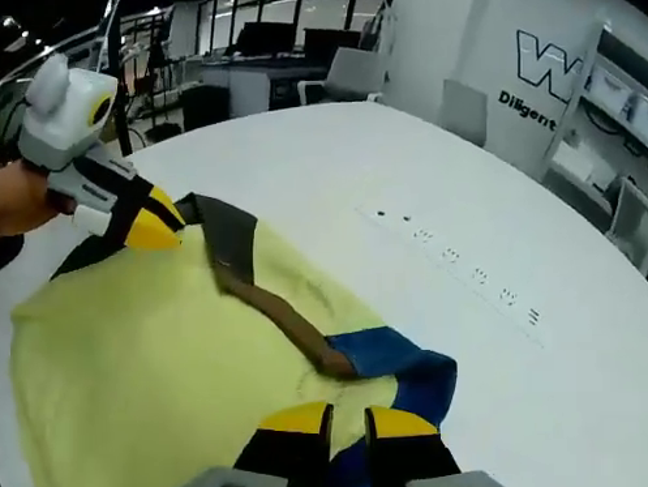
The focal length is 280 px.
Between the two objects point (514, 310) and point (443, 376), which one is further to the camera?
point (514, 310)

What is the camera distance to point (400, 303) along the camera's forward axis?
0.696 feet

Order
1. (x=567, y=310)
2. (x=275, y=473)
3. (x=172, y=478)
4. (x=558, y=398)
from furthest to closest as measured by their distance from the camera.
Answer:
(x=567, y=310) → (x=558, y=398) → (x=172, y=478) → (x=275, y=473)

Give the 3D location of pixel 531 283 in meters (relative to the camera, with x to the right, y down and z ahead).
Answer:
(0.219, 0.036, 0.229)

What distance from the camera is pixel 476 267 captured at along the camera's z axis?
0.238 m

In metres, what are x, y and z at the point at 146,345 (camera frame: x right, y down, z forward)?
(-0.145, 0.076, 0.177)

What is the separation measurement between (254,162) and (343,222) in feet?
0.475

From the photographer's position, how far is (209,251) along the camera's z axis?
234 millimetres

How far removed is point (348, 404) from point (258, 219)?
7.10 inches

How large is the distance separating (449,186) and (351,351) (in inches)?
9.52

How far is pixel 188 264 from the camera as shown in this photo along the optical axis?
0.225 m

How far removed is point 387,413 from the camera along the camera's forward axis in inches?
3.49

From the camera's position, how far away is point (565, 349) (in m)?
0.184

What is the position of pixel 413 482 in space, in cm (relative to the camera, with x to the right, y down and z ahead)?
(2.1, 5.7, 4.5)

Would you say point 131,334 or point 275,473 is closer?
point 275,473

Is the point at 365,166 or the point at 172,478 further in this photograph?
the point at 365,166

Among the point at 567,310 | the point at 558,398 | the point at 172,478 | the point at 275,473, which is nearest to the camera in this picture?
the point at 275,473

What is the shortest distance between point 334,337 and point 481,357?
124 mm

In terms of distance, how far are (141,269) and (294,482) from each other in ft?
0.777

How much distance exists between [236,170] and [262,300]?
181mm

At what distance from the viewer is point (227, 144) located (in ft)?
1.177

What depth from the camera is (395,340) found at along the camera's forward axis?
186 millimetres

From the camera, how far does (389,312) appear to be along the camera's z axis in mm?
207
